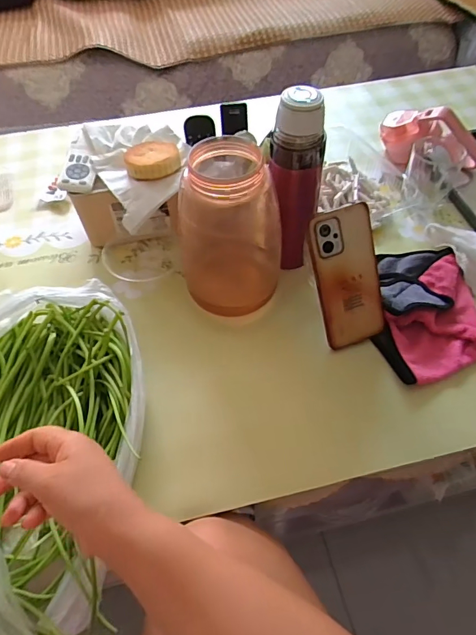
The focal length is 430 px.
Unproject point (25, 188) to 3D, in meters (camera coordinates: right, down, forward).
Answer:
(-0.366, -0.222, 0.739)

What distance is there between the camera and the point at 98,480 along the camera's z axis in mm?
322

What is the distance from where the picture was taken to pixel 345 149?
77.9cm

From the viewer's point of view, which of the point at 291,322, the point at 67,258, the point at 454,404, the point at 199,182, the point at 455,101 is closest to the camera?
the point at 199,182

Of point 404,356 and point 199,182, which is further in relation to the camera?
point 404,356

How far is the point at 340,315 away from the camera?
1.697 ft

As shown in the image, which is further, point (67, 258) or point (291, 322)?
point (67, 258)

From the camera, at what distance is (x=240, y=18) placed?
1.36 meters

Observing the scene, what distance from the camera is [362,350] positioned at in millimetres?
529

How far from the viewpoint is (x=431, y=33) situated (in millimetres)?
1349

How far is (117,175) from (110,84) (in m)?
0.82

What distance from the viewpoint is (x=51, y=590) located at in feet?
1.23

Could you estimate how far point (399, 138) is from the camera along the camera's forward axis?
29.33 inches

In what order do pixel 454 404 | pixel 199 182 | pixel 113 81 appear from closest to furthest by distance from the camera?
1. pixel 199 182
2. pixel 454 404
3. pixel 113 81

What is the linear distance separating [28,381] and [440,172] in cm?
68.8

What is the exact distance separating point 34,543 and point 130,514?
0.17 meters

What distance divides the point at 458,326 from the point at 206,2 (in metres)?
1.47

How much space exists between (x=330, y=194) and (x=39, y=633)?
627 mm

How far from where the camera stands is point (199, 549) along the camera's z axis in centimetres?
32.4

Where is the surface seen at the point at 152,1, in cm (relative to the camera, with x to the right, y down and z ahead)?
(-30.0, -110.5, 150.0)

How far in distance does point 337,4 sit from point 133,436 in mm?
1516

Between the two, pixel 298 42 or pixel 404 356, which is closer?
pixel 404 356

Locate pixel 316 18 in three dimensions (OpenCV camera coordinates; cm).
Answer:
(23.9, -90.9, 130.7)
